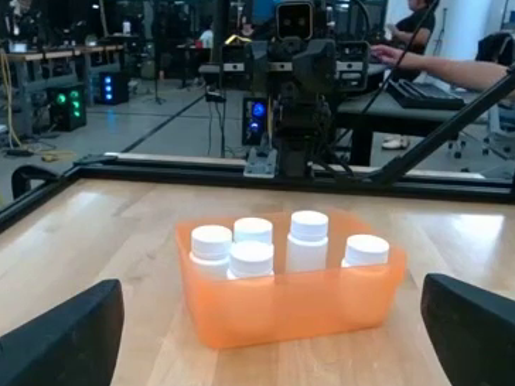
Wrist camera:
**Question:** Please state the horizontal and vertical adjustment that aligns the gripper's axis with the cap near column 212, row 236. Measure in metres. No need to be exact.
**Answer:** Left 0.02 metres; down 0.10 metres

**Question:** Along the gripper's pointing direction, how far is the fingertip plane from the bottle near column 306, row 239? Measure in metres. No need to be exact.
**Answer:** 0.30 metres

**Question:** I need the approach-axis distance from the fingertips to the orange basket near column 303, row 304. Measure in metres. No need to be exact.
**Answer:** 0.22 metres

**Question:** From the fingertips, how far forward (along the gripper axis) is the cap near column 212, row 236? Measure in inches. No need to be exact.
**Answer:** 11 inches

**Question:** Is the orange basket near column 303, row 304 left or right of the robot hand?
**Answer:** Right

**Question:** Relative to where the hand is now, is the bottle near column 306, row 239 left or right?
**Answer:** Right

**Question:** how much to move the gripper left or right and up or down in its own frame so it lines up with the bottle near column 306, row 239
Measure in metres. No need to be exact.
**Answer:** Right 0.06 metres; down 0.12 metres

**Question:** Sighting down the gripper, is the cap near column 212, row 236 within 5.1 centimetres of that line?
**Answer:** No

